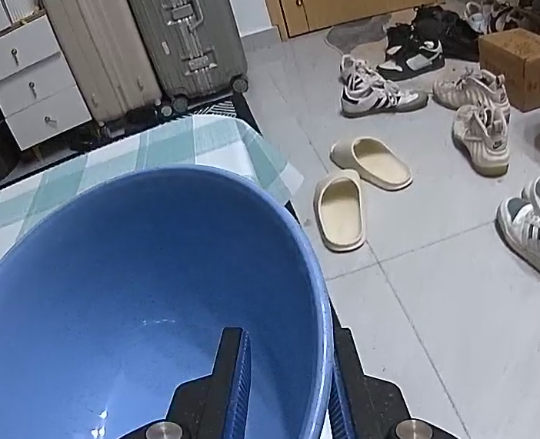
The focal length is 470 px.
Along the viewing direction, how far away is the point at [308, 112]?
5.6 ft.
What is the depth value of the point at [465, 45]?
5.5 ft.
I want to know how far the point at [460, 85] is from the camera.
4.6 ft.
